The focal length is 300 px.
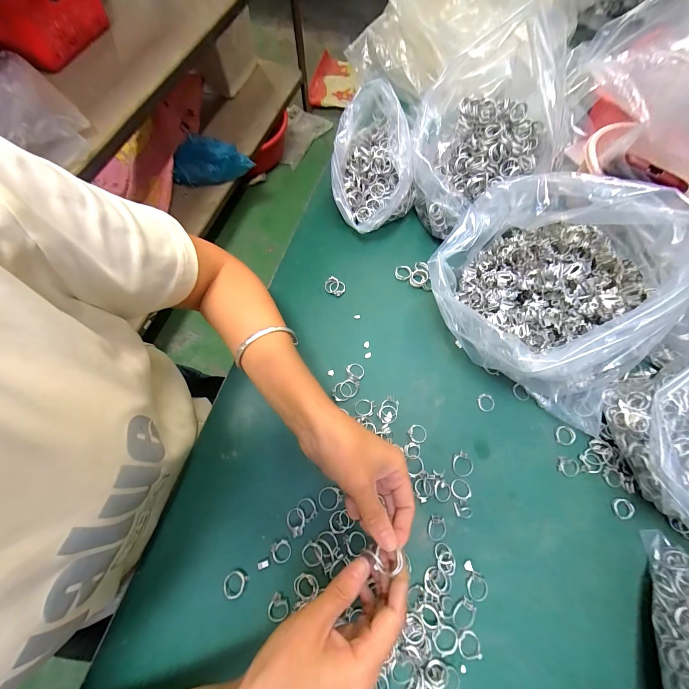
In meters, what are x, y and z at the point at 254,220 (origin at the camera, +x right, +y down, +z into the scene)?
(-0.407, -0.557, 1.338)

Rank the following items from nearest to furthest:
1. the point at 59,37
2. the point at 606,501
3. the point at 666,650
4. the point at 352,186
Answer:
the point at 666,650, the point at 606,501, the point at 352,186, the point at 59,37

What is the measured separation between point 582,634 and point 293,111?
75.98 inches

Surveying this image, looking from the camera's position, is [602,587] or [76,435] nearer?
[76,435]

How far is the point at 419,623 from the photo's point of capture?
28.0 cm

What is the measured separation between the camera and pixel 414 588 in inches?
11.48

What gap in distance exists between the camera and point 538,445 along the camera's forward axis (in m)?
0.343

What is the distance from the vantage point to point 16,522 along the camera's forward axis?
15.8 centimetres

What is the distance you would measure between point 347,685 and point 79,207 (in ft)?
1.098

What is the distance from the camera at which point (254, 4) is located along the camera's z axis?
1474mm

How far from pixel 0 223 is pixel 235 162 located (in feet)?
3.647

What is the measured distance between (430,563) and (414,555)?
0.017 m

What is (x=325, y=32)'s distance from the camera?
159.5cm

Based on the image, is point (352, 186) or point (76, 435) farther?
point (352, 186)

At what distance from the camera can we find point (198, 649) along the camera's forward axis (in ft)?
0.881

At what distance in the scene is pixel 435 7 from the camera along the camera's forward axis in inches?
23.39

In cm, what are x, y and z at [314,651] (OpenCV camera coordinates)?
(-1.9, 19.1, 18.6)

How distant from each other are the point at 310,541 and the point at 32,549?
21.2cm

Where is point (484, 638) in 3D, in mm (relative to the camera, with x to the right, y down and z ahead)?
(133, 278, 281)

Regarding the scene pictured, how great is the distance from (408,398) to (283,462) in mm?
163

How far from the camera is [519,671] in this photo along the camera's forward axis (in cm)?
27.4

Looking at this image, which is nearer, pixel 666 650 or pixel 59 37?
pixel 666 650

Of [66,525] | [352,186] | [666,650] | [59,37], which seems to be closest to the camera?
[66,525]
